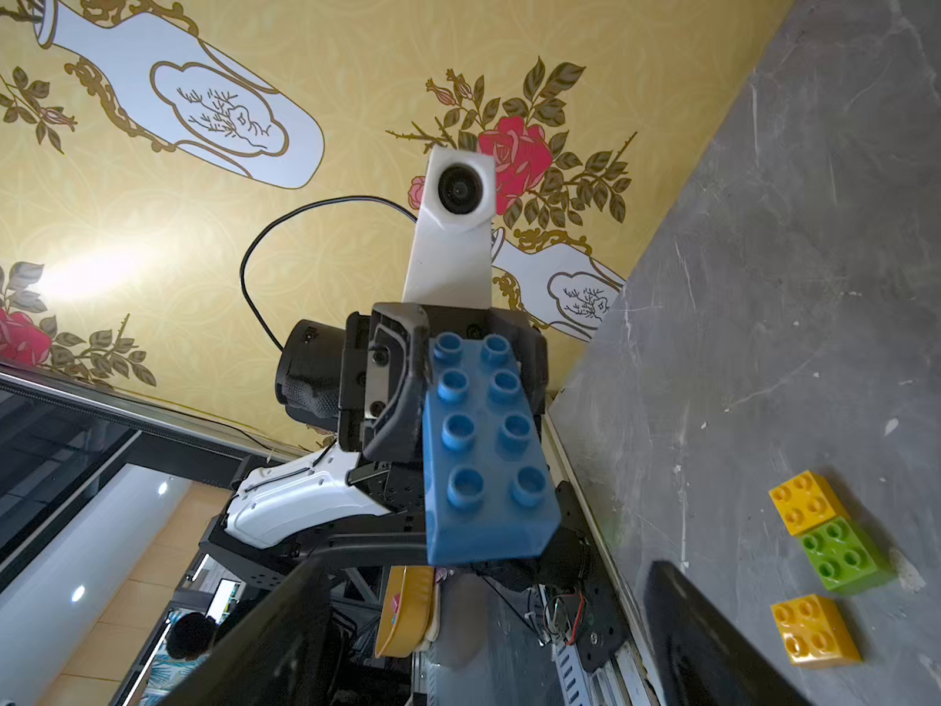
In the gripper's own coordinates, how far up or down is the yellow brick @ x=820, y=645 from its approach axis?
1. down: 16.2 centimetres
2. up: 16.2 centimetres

1

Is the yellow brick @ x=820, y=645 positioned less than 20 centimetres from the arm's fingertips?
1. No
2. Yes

1

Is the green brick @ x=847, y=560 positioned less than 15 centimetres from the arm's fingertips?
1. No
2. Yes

1

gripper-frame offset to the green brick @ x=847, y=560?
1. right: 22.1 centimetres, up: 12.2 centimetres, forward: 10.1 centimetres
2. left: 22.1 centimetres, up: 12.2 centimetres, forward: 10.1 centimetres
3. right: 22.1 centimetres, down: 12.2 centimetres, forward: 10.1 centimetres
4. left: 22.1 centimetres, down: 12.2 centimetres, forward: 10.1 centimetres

3

